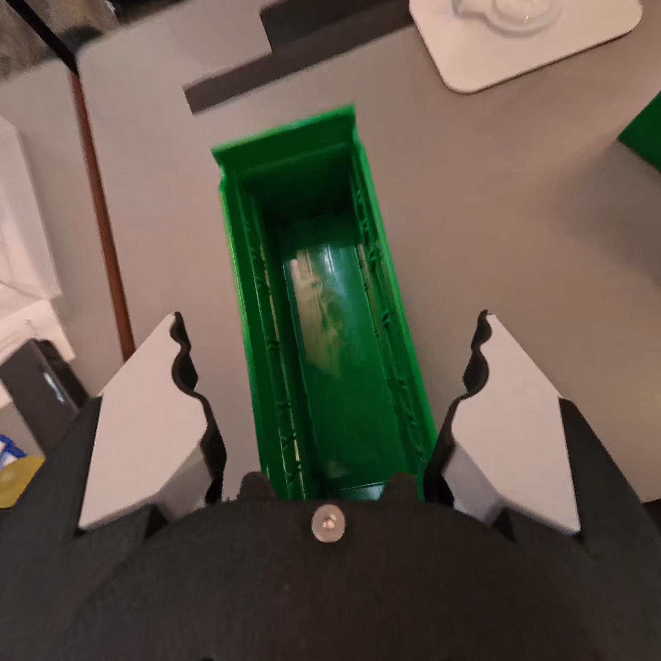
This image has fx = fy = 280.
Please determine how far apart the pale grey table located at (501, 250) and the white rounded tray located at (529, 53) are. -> 24.1 centimetres
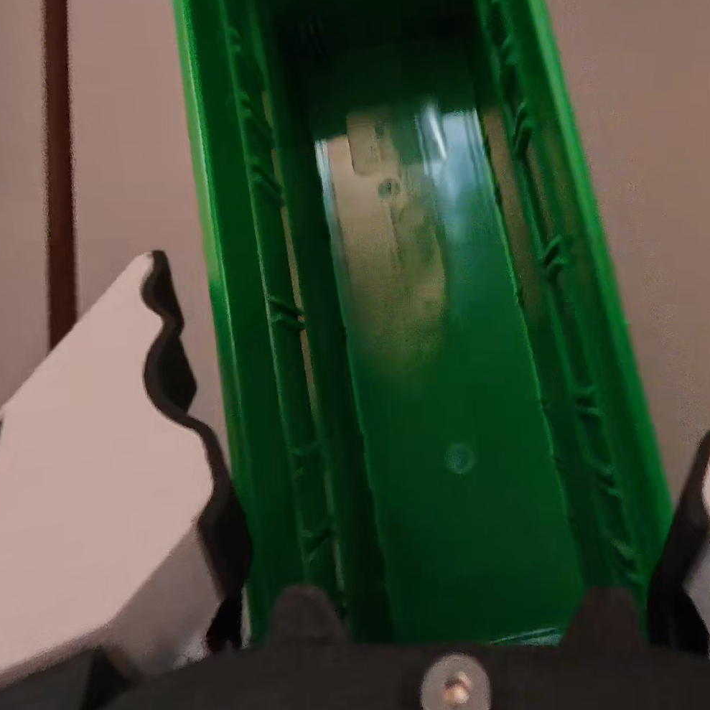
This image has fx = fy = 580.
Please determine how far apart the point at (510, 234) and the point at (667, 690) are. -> 22.1 centimetres
